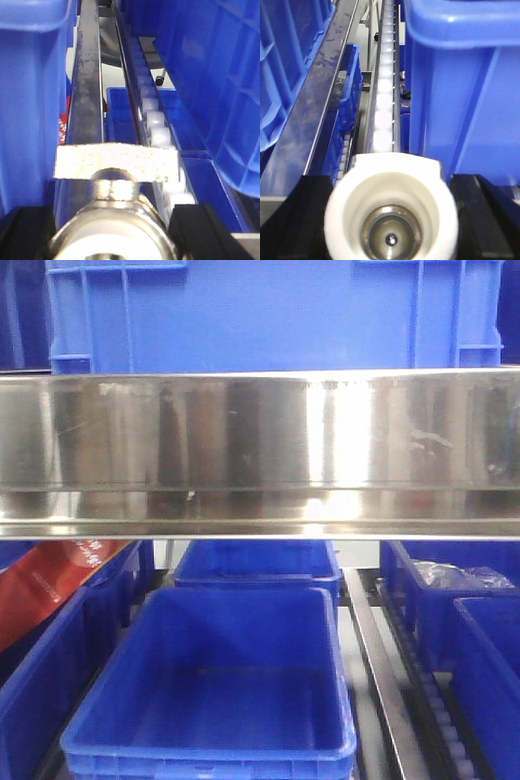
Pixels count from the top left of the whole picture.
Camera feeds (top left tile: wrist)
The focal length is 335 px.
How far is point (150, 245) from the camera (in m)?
0.086
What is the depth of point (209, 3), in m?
0.373
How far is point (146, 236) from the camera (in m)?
0.090
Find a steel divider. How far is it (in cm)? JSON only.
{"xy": [84, 85], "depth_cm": 41.7}
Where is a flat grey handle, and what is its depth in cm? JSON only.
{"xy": [116, 164], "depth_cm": 11.0}
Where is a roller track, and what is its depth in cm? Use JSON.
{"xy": [158, 128], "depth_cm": 39.9}
